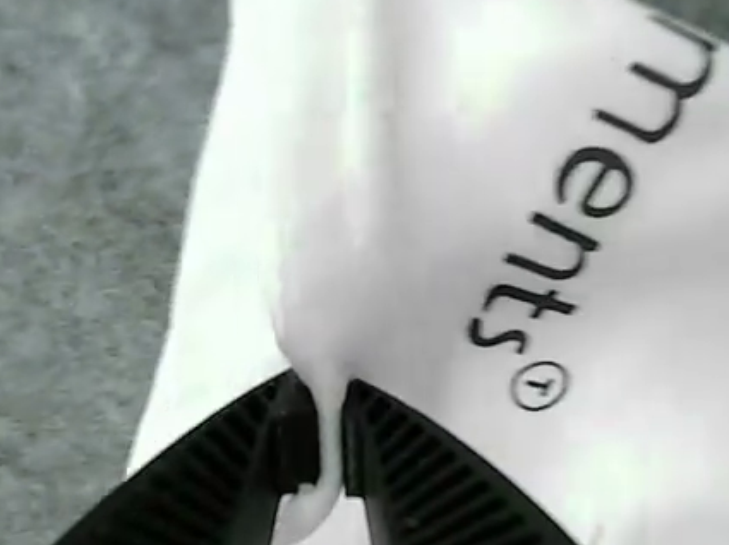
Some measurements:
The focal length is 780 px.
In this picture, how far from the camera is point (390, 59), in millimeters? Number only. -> 117
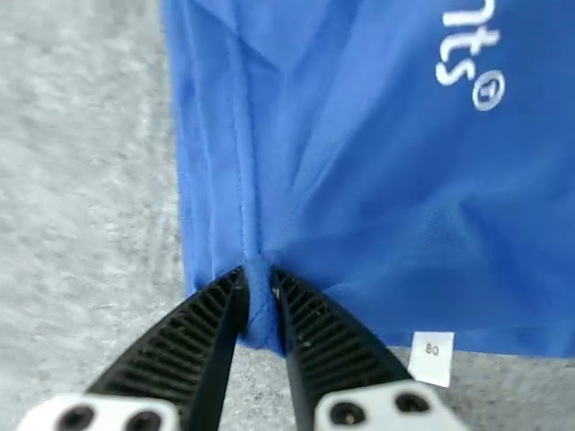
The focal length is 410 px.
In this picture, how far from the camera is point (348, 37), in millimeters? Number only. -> 129
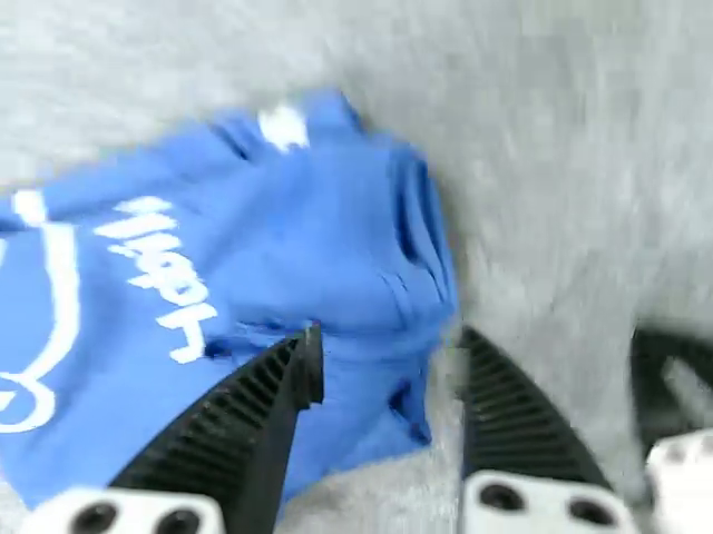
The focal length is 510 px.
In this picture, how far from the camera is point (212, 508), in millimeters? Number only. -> 72
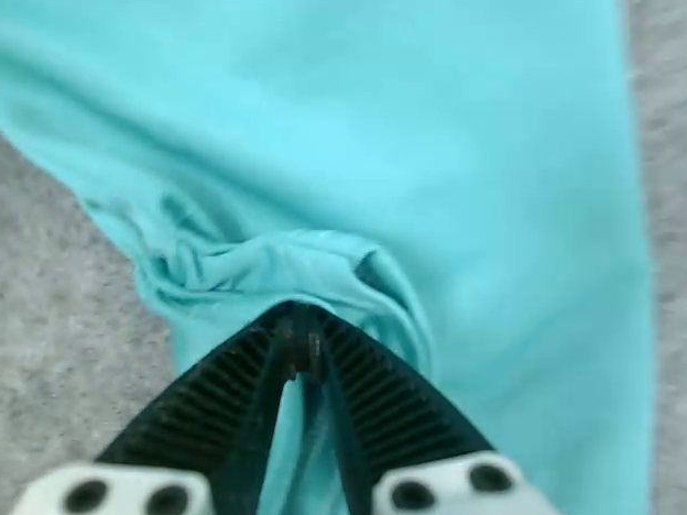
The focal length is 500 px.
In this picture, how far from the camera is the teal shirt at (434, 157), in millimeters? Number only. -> 130
